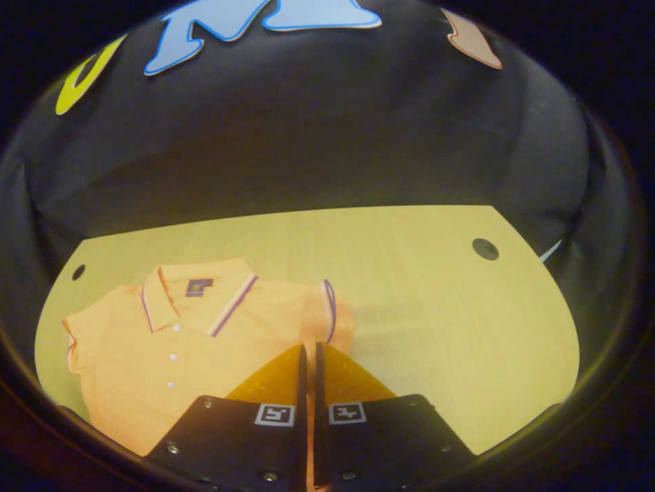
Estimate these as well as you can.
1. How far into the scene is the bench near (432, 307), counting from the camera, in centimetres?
23.2 centimetres
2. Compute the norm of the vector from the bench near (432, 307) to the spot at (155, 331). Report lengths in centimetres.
34.5 centimetres
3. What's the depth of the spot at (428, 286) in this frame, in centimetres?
25.8 centimetres
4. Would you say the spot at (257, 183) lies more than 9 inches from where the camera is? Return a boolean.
true
